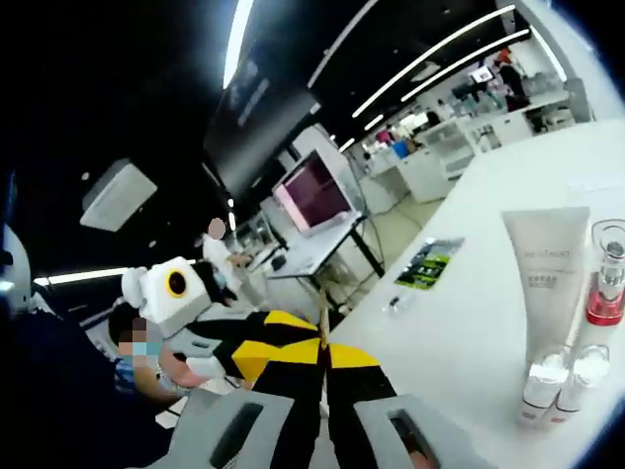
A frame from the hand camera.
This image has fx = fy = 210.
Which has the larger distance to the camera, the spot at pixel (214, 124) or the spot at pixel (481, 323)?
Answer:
The spot at pixel (214, 124)
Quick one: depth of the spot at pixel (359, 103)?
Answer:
About 4.36 meters
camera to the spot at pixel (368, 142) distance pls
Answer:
About 4.55 meters
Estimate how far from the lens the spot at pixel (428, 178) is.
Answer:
About 2.42 meters
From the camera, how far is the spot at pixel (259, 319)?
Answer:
About 0.18 meters
